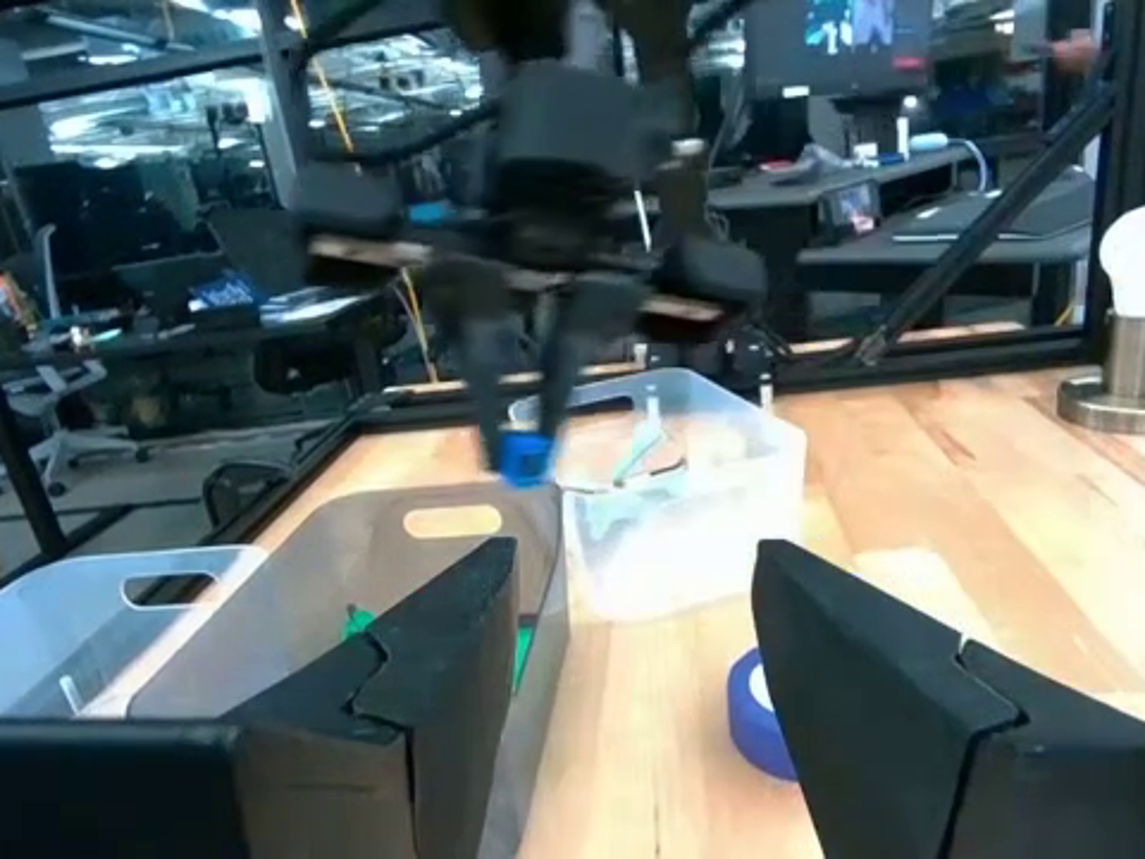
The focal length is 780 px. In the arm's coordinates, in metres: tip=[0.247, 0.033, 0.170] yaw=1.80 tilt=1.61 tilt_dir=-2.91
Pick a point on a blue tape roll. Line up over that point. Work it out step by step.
Blue tape roll: pixel (750, 707)
Spot straight below the gripper: below the picture
Offset right in the picture ~ 0.047 m
Offset up in the picture ~ 0.177 m
Picture right, in the arm's axes = (cos(yaw), sin(yaw)) = (cos(1.80), sin(1.80)) = (-0.227, 0.974)
Picture up, in the arm's axes = (-sin(yaw), cos(yaw)) = (-0.974, -0.227)
Move = offset right * picture right + offset up * picture up = 0.047 * (-0.227, 0.974) + 0.177 * (-0.974, -0.227) = (-0.183, 0.006) m
New position = tip + move = (0.247, 0.033) + (-0.183, 0.006) = (0.064, 0.039) m
Distance to move = sqrt((-0.183)**2 + 0.006**2) = 0.183 m
Lined up before the move (within 0.02 m)? 0.183 >= 0.02, so no
